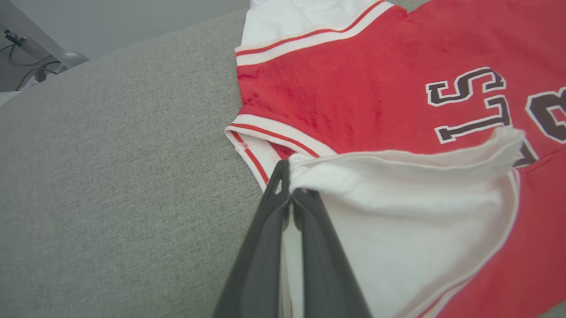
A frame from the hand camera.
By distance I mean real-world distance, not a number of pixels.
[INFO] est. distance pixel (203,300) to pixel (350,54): 204 mm
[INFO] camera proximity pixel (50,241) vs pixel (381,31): pixel (50,241)
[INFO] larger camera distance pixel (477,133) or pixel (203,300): pixel (477,133)
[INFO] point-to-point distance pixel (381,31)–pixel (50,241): 306 mm
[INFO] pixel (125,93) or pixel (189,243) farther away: pixel (125,93)
